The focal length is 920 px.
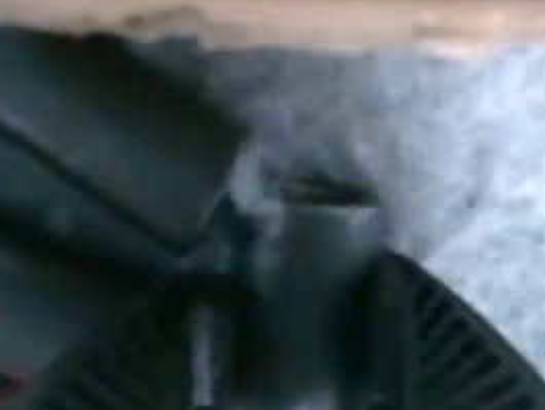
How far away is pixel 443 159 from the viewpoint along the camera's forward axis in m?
0.121

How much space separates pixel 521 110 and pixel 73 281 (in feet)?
0.199

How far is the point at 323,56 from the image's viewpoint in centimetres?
12.0

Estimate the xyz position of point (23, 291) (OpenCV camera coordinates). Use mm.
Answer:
(-30, 10, 116)

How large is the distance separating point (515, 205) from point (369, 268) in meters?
0.024

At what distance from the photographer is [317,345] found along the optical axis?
10.9cm

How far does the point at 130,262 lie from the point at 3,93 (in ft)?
0.099

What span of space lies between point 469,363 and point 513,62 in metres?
0.040

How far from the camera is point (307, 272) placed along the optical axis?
107 millimetres

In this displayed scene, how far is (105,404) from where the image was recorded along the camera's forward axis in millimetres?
97

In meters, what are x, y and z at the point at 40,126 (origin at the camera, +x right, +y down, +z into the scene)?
(-0.027, -0.009, 0.110)

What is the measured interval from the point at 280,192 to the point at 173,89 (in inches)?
0.74

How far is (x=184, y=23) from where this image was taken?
7.4cm

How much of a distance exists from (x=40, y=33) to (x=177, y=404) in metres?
0.046

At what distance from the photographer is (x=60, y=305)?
116 mm

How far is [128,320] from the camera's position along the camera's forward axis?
0.108 meters

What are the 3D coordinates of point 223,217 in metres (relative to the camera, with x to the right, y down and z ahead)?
(-0.006, 0.002, 0.120)

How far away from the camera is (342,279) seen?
0.108m
